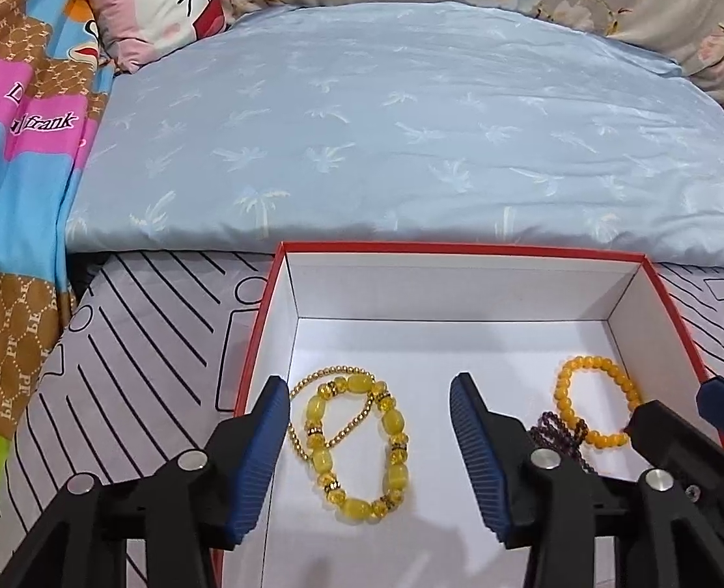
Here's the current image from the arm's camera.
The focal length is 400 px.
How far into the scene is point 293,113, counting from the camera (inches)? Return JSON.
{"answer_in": 15.2}
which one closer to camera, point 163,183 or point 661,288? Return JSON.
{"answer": "point 661,288"}
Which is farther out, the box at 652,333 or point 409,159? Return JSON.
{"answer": "point 409,159"}
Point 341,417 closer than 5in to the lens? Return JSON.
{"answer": false}
